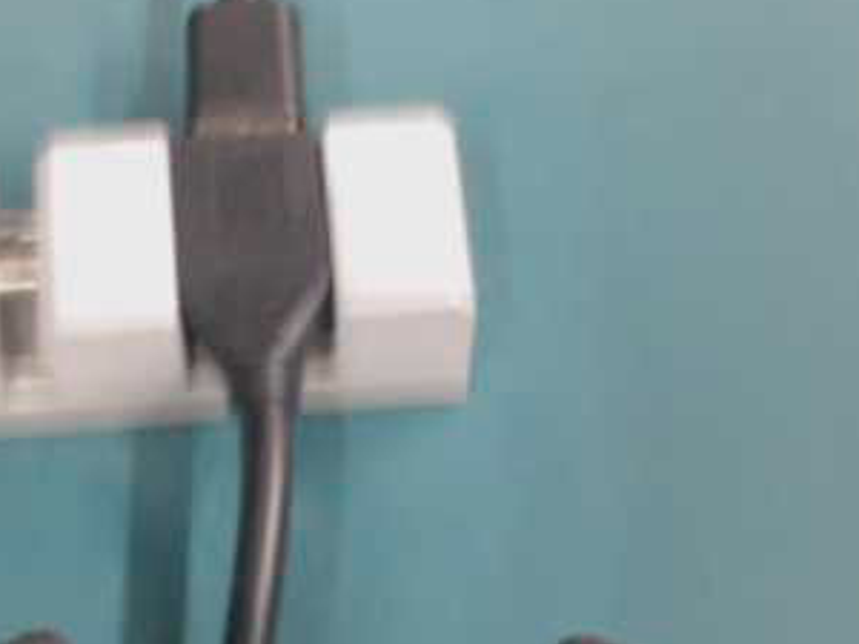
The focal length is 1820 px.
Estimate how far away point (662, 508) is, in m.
0.225
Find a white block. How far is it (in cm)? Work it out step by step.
Pixel: (390, 158)
Edge pixels: (333, 257), (471, 257)
Span in pixels = 471 - 333 = 138 px
True span ≈ 1.6 cm
Distance from the camera = focal length · true span / span in pixels = 1820 · 1.6 / 138 = 21.1 cm
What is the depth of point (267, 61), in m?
0.227
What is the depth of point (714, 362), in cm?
23.2
